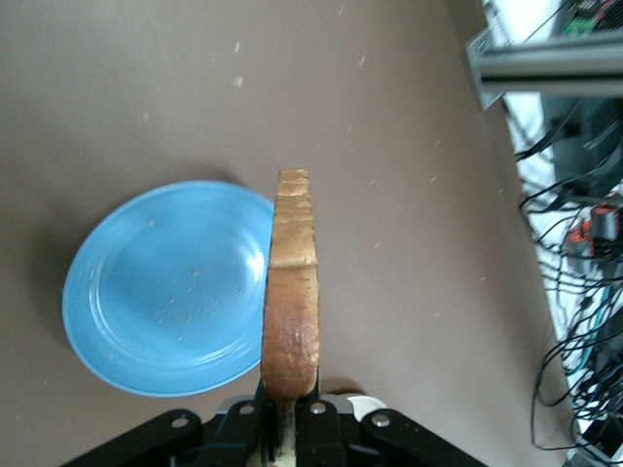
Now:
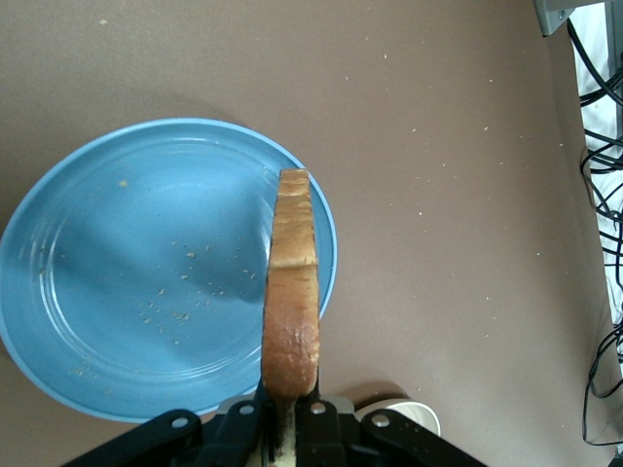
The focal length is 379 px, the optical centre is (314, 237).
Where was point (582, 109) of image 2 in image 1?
[519, 163]
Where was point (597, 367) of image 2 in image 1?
[542, 377]
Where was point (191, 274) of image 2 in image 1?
[194, 288]
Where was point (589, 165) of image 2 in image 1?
[527, 207]
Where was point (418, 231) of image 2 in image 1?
[375, 258]
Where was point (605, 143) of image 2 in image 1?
[540, 190]
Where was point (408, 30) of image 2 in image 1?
[368, 110]
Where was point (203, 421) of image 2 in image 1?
on the gripper
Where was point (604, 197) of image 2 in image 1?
[543, 232]
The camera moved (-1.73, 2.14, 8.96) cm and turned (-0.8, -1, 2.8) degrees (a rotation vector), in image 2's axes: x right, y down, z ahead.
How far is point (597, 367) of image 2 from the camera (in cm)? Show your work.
Same point in image 1: (542, 377)
Lens distortion: small
Corrected for the turn = (542, 377) rotated by (0.8, 1, -2.8) degrees = (556, 361)
Disparity in x = 556 - 597 = -41 px
Pixels from centre = 556 - 314 = 242 px
Depth = (focal length * move right - pixels from centre * move ahead) / disparity = (379 * (-1.73) - 242 * 8.96) / (-41) = (-655.67 - 2168.32) / (-41) = -2823.99 / (-41) = 68.9 cm
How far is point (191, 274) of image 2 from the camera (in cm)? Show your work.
Same point in image 1: (194, 288)
Lens distortion: small
Corrected for the turn = (194, 288) rotated by (0.8, 1, -2.8) degrees = (204, 288)
Disparity in y = 288 - 274 = 14 px
Pixels from centre = 288 - 237 = 51 px
Depth = (focal length * move down - pixels from centre * move ahead) / disparity = (379 * 2.14 - 51 * 8.96) / 14 = (811.06 - 456.96) / 14 = 354.1 / 14 = 25.3 cm
